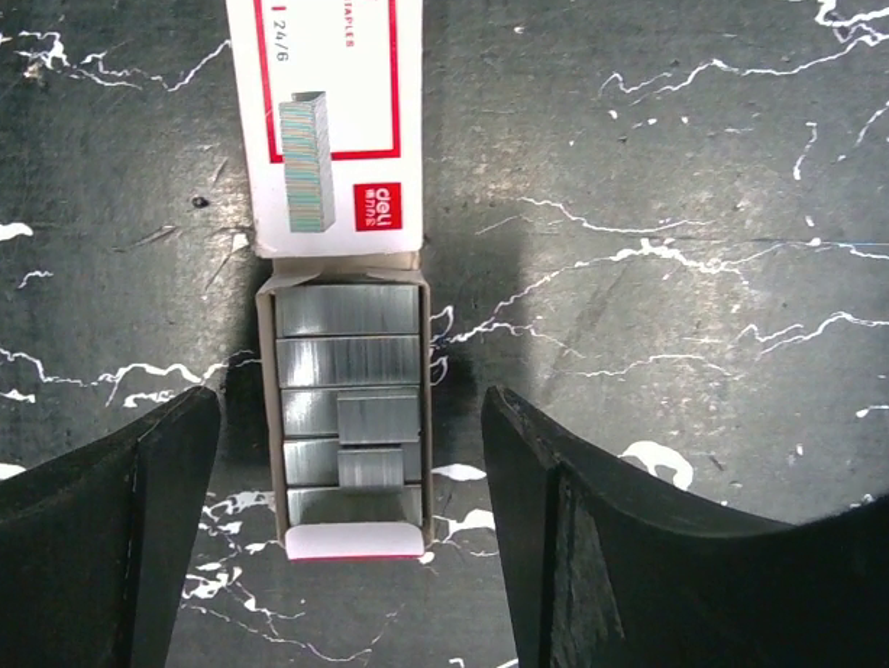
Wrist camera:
1. the cardboard box seen at (320, 541) how wide
Measure in meters.
A grasp on the cardboard box seen at (320, 541) requires a jaw opening of about 0.039 m.
2. What's the depth to the cardboard box seen at (320, 541)? Measure in meters.
The distance between the lens and the cardboard box seen at (320, 541) is 0.153 m.
